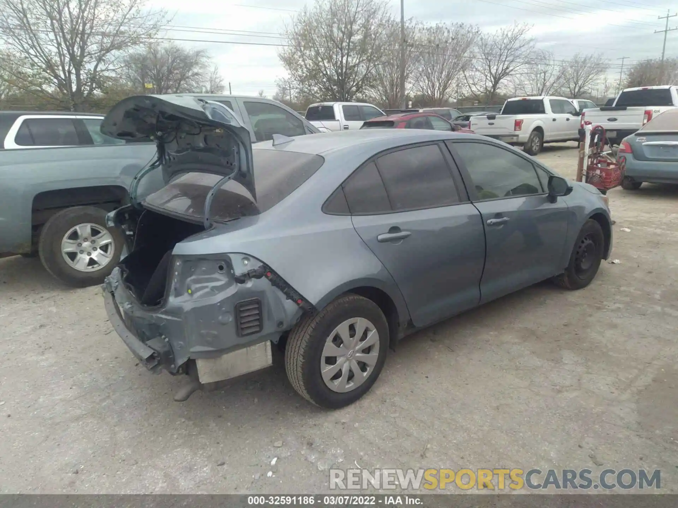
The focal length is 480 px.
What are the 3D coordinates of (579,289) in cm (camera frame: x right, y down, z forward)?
(239, 36, 481)

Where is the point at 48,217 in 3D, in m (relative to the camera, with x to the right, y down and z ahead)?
(-3.02, -0.38, 5.04)

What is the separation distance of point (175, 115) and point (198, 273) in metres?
0.96

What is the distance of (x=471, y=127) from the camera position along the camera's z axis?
53.4 feet

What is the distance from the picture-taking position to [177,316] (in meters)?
2.54

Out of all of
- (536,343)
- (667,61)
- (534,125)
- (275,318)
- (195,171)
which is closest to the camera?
(275,318)

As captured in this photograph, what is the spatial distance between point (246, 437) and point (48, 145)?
4.06 metres

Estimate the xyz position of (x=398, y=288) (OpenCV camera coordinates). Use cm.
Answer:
(39, 23, 315)

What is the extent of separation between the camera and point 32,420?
3.04 m

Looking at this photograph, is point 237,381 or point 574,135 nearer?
point 237,381

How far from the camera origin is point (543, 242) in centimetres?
412

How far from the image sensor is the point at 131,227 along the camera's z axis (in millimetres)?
3615

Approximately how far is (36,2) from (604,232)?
61.6ft

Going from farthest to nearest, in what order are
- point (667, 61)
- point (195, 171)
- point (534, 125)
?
point (667, 61)
point (534, 125)
point (195, 171)

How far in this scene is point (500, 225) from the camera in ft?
12.2

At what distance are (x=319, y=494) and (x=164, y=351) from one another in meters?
1.10

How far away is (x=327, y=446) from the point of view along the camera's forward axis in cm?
275

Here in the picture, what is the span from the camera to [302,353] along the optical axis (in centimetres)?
275

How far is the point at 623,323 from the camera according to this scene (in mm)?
4121

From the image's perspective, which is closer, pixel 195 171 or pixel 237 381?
pixel 237 381

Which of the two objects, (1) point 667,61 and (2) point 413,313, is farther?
(1) point 667,61

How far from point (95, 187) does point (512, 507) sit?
4.92 m

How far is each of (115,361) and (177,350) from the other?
1.46 m
